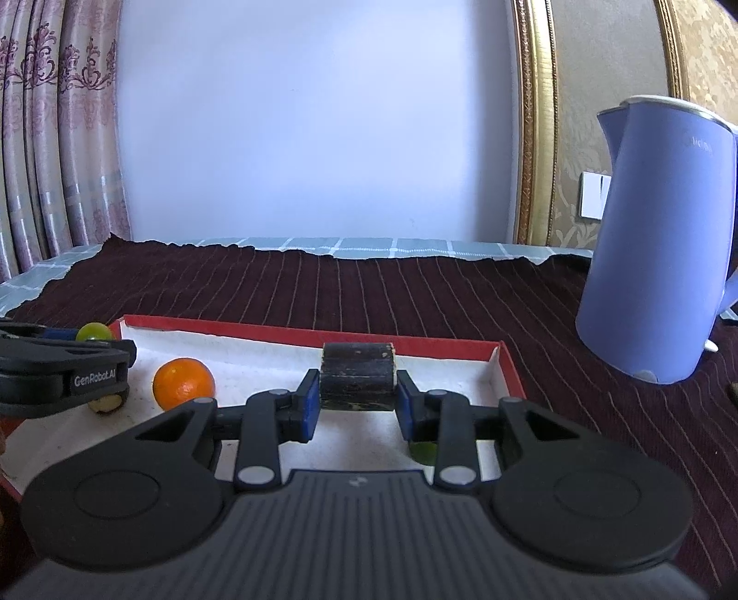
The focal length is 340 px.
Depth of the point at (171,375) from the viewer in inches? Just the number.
7.6
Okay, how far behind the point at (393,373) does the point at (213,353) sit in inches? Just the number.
4.7
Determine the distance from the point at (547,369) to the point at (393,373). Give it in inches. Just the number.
6.8
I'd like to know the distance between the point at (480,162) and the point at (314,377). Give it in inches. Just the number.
27.4
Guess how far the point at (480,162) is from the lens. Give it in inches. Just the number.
26.7
